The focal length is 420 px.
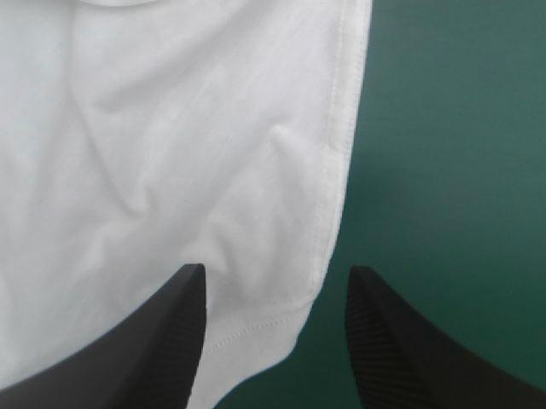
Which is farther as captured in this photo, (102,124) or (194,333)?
(102,124)

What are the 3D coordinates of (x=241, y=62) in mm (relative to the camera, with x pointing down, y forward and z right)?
(-45, 155, -11)

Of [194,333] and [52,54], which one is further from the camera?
[52,54]

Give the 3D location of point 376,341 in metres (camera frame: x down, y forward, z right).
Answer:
(0.035, 0.094, 0.023)

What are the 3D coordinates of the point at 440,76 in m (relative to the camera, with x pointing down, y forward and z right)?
(-0.040, 0.154, 0.061)

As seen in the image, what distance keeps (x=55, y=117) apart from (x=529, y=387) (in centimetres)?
16.3

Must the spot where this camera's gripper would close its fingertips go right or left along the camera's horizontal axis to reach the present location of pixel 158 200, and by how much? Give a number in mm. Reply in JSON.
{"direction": "left", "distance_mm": 46}

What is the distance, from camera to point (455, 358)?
0.246ft

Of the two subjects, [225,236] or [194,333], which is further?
[225,236]

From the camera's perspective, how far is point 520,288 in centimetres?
17.0

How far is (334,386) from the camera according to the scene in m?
0.181

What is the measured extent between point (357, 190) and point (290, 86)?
0.047 m

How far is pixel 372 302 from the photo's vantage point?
97mm

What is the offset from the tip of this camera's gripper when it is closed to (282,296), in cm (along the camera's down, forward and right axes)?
(1.3, 4.8, 0.3)

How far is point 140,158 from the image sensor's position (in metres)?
0.163

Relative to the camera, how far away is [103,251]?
0.562 ft

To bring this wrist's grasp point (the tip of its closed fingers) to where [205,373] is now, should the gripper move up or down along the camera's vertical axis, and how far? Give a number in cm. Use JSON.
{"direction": "down", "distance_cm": 4.7}

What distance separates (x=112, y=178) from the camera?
0.164m

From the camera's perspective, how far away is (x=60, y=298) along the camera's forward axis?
176 millimetres

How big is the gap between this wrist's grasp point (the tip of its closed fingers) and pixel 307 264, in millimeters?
45

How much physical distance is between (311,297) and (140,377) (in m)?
0.109

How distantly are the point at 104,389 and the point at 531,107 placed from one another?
0.163 metres

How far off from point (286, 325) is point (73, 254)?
91 mm

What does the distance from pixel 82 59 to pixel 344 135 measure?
0.099 meters

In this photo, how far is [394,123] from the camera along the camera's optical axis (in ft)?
0.520
